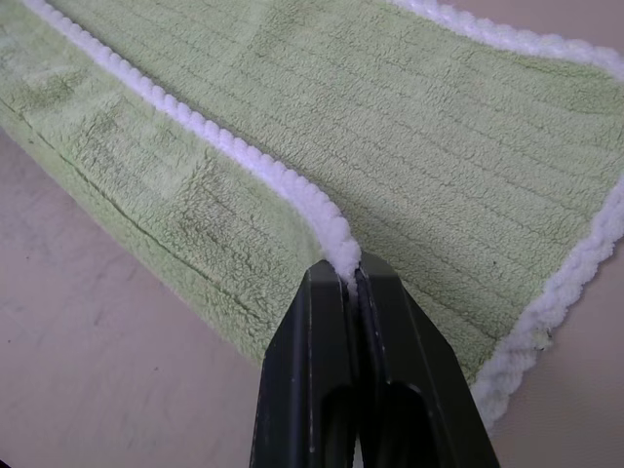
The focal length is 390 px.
Operator: Quick one: depth of point [245, 353]? A rough figure will do.
Robot: Roughly 4 in from the viewpoint.
Operator: Estimate the distance between the camera and point [517, 295]. A rough figure will do.
Robot: Roughly 4 in.
Operator: Distance from camera: which is greater, point [134, 46] or point [214, 279]?
Robot: Point [134, 46] is farther.
Operator: What's the spatial distance between point [422, 79] and point [245, 353]? A rough figure will do.
Robot: Around 4 in.
Operator: How far is point [400, 267] from me, looking through this camera? A rough figure will do.
Robot: Approximately 4 in.
Operator: In this image, is point [600, 167] over 9.8 in away from the camera? (Y/N)
Robot: N
Operator: need distance point [600, 167] to point [517, 295]
A rough figure will do.
Robot: I'd say 2 in.
Operator: Distance, point [134, 46] to point [214, 279]? A rough figure will do.
Robot: Close to 5 in.
